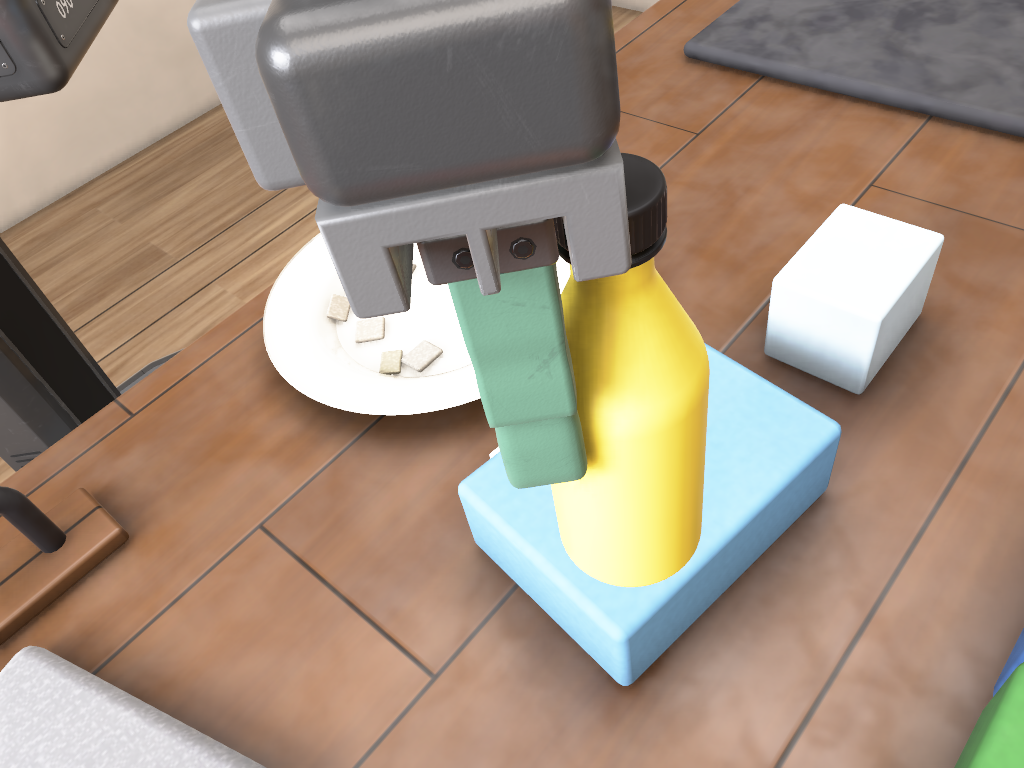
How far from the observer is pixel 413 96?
0.107 metres

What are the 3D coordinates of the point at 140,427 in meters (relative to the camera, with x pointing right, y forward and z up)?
(-0.236, 0.513, -0.028)

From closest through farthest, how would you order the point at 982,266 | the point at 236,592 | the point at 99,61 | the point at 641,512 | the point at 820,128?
the point at 641,512, the point at 236,592, the point at 982,266, the point at 820,128, the point at 99,61

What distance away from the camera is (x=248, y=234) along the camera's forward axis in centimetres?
194.6

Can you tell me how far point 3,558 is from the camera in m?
0.444

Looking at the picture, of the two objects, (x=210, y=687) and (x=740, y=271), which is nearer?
(x=210, y=687)

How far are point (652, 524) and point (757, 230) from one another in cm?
37.4

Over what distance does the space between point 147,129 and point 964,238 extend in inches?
90.64

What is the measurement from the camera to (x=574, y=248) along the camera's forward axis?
4.95 inches

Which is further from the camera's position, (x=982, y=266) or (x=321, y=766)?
(x=982, y=266)

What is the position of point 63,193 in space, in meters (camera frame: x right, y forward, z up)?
(-1.219, 2.192, 0.518)

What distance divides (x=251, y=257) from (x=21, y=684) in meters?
1.604

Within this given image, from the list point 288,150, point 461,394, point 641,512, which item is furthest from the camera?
point 461,394

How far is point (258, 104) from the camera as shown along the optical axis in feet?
0.483

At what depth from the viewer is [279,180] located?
0.519 feet

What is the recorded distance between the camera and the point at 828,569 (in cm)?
38.3

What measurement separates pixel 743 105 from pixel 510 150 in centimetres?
61.0

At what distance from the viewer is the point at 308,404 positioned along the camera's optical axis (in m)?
0.505

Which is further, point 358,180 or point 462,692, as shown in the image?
point 462,692

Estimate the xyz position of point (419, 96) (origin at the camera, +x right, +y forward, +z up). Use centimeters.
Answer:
(-1.2, 10.7, 3.8)

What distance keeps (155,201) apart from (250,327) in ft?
5.816

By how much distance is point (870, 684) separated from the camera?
13.61 inches

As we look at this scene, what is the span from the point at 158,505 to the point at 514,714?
246 mm
